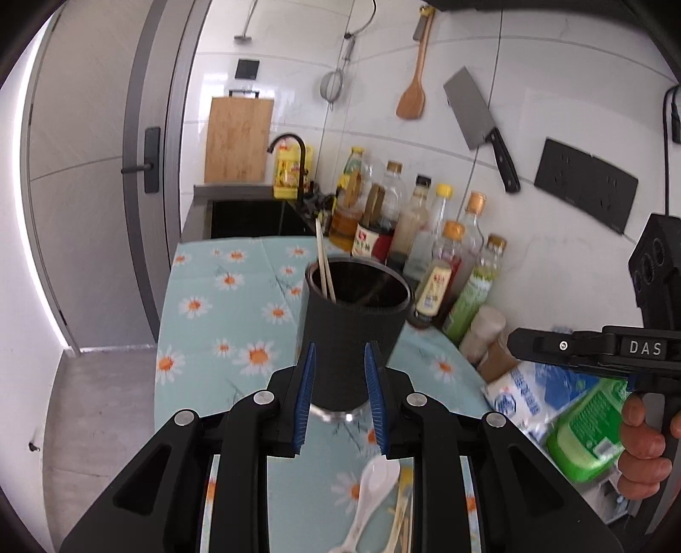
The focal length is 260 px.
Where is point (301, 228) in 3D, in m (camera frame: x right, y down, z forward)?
(-0.139, -0.191, 0.880)

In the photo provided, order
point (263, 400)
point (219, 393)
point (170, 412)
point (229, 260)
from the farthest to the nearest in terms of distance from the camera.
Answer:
point (229, 260)
point (219, 393)
point (170, 412)
point (263, 400)

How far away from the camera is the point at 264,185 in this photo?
3.375 feet

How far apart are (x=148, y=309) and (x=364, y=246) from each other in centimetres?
119.2

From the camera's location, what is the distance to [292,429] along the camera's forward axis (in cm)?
7.0

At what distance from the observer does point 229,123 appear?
2.663ft

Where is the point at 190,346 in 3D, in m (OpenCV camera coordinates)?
(-0.218, 0.089, 0.326)

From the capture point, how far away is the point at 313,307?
0.224m

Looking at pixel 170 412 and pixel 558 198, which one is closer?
pixel 170 412

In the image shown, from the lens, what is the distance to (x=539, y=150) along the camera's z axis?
0.967ft

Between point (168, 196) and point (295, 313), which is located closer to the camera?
point (295, 313)

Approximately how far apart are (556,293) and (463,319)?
0.173m

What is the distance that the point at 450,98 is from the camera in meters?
0.418

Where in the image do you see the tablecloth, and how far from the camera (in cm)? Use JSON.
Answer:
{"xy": [238, 318], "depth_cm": 39.9}

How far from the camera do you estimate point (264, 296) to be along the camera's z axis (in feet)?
1.525

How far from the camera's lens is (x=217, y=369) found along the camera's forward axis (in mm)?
307

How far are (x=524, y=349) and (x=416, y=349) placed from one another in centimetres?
29.5

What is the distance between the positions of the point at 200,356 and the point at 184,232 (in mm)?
469
